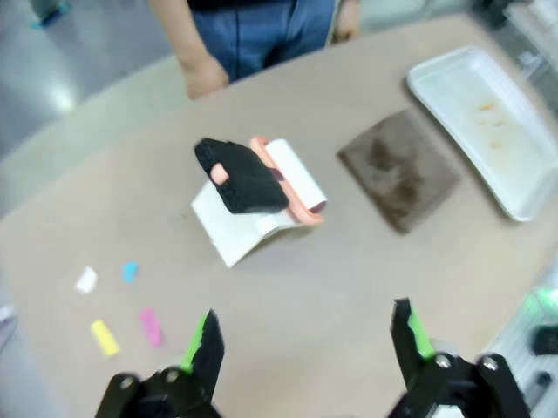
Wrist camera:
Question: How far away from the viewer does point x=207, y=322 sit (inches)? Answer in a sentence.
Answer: It's roughly 4.8 inches from the lens.

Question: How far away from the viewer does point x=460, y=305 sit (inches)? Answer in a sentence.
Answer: It's roughly 16.3 inches from the lens.

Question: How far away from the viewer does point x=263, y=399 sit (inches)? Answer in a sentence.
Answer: It's roughly 13.8 inches from the lens.

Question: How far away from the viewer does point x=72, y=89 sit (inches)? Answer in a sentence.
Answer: It's roughly 55.4 inches from the lens.

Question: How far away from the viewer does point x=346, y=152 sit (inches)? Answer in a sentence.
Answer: It's roughly 18.0 inches from the lens.

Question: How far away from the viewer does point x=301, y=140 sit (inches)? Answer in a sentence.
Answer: It's roughly 18.6 inches from the lens.

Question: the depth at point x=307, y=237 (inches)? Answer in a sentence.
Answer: That's 16.7 inches.

